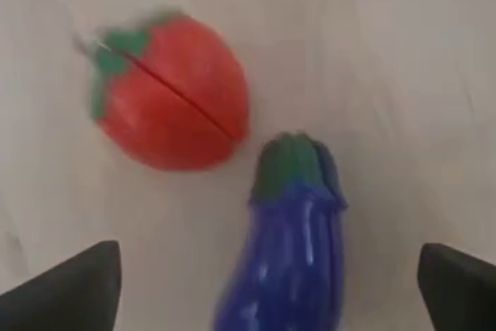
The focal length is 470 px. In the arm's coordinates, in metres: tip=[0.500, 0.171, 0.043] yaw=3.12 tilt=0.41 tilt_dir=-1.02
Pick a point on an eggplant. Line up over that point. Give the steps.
Eggplant: pixel (280, 307)
Spot straight below the gripper: (286, 259)
Offset right in the picture: about -0.001 m
Offset up in the picture: about -0.013 m
Picture right, in the arm's axes = (cos(yaw), sin(yaw)) = (cos(3.12), sin(3.12)) = (-1.000, 0.022)
Picture up, in the arm's axes = (-sin(yaw), cos(yaw)) = (-0.022, -1.000)
Move = offset right * picture right + offset up * picture up = -0.001 * (-1.000, 0.022) + (-0.013) * (-0.022, -1.000) = (0.001, 0.013) m
New position = tip + move = (0.500, 0.171) + (0.001, 0.013) = (0.501, 0.184) m
Distance to move = sqrt(0.001^2 + 0.013^2) = 0.013 m
Lined up before the move (within 0.02 m)? 0.013 < 0.02, so yes
